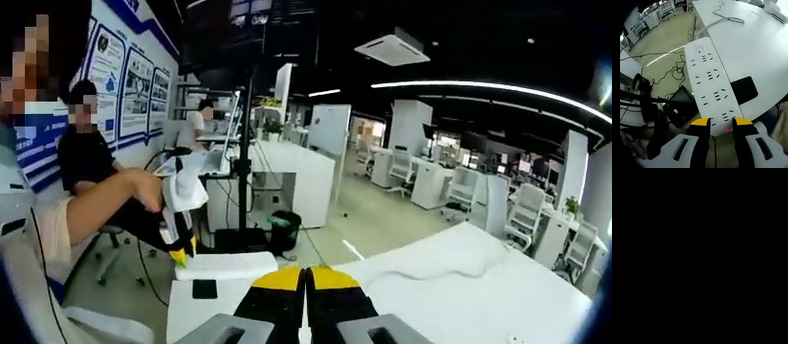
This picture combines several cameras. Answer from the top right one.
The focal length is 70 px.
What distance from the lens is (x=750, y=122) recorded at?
7.0 cm

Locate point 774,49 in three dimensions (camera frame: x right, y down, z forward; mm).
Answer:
(253, -135, 155)

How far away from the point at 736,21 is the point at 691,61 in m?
0.271

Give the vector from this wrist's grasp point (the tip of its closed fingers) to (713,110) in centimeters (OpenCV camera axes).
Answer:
(-0.9, -0.2, 0.3)

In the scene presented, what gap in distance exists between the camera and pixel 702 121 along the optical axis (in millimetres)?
91

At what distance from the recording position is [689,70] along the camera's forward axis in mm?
154

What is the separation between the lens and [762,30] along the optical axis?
0.189 m

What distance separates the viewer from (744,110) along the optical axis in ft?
0.416

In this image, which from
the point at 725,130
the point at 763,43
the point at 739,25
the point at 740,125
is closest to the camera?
the point at 740,125

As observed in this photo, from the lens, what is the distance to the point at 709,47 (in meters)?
0.160

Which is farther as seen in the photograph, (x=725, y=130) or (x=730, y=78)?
(x=730, y=78)

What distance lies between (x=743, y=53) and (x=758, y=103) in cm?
13.1

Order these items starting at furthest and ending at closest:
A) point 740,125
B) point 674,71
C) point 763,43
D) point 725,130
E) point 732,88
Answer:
1. point 674,71
2. point 763,43
3. point 732,88
4. point 725,130
5. point 740,125

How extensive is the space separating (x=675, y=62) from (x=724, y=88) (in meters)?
1.099

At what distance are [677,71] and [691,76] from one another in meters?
0.955

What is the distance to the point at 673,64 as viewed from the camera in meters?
1.059

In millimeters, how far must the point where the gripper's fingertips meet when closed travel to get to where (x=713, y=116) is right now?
12

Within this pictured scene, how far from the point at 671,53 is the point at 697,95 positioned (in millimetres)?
1273

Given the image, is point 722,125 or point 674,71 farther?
point 674,71

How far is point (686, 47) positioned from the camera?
17.4 centimetres

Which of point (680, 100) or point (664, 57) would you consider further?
point (664, 57)

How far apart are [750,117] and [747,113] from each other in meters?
0.012

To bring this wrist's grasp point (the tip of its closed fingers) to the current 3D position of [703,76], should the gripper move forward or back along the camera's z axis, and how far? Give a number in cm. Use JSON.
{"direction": "forward", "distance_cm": 2.2}

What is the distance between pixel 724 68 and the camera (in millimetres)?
155

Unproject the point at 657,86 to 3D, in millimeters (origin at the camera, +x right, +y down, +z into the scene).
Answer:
(-761, 35, 1020)

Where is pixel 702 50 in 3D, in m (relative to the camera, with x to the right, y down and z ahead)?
(-0.007, -0.079, 0.161)

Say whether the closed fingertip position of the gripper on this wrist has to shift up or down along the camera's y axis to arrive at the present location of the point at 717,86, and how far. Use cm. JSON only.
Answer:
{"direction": "up", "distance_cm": 4.5}
